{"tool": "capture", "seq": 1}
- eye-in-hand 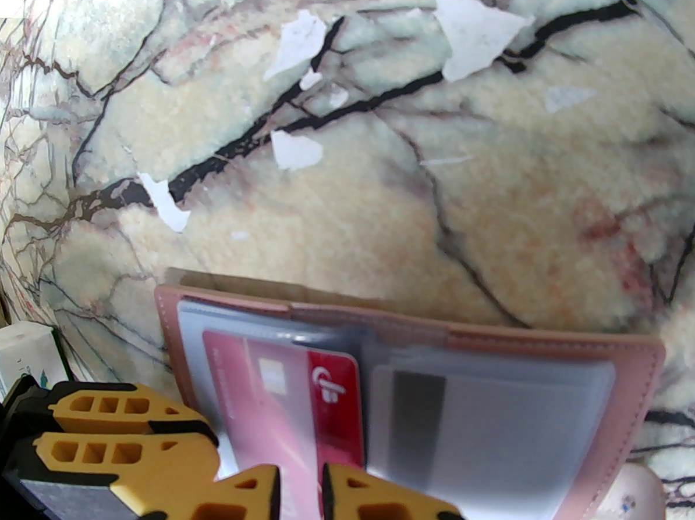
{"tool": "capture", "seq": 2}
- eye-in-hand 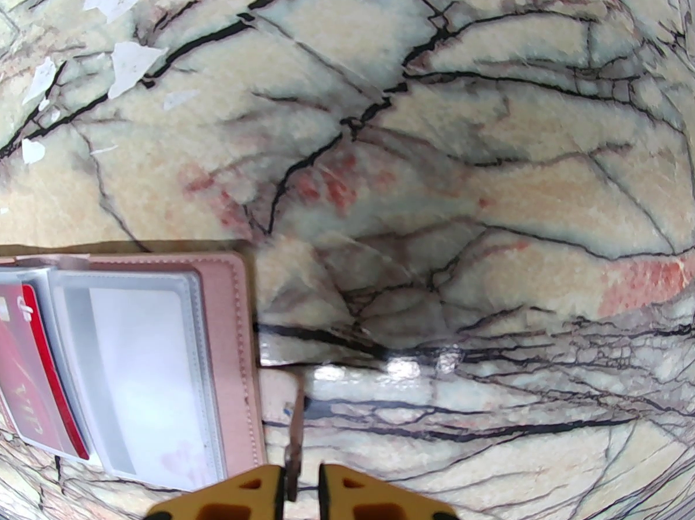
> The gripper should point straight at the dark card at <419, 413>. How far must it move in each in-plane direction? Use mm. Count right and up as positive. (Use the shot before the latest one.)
[+28, +5]
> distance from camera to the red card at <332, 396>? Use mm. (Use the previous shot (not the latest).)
104
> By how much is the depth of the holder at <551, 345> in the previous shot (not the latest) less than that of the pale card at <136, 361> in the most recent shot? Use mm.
49
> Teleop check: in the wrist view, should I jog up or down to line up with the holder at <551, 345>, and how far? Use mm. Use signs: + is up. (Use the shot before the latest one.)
+33
